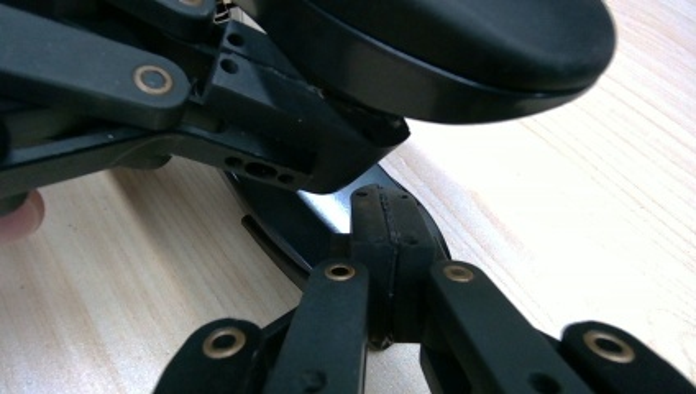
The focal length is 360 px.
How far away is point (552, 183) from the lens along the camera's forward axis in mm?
154

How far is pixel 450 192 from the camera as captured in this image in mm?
144

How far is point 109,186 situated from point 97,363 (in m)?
0.06

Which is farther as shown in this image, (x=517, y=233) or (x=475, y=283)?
(x=517, y=233)

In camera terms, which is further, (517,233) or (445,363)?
(517,233)

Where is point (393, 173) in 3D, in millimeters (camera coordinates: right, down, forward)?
(19, -10, 146)

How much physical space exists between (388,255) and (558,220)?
10.0cm

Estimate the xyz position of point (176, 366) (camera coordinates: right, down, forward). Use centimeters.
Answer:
(-2.7, 2.7, 5.5)

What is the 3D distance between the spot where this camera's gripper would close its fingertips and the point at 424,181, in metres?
0.04

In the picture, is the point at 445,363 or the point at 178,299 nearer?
the point at 445,363

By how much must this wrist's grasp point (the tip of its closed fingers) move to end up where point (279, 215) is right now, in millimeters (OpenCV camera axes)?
(-31, 0, 8)

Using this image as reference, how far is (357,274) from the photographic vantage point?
7.4 cm

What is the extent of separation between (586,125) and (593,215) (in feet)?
0.17

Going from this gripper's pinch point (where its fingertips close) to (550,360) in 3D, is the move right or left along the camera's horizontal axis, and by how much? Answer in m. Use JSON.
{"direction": "right", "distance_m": 0.022}

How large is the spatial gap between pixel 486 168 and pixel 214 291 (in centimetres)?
11.8

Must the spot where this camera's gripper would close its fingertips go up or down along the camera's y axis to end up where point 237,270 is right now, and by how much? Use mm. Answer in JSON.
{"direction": "down", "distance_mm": 18}

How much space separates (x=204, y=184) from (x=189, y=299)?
0.04 meters

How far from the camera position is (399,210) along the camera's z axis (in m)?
0.10

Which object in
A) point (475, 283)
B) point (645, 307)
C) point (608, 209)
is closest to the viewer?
point (475, 283)

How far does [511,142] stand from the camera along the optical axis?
16.3 cm

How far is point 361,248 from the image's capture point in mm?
82

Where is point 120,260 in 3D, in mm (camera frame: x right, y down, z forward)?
(-74, 21, 115)

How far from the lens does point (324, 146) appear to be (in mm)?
69

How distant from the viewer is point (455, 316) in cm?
6.4

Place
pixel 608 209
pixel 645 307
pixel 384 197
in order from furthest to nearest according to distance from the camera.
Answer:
pixel 608 209 → pixel 645 307 → pixel 384 197

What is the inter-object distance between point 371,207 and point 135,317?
0.260 ft

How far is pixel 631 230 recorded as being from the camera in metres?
0.15
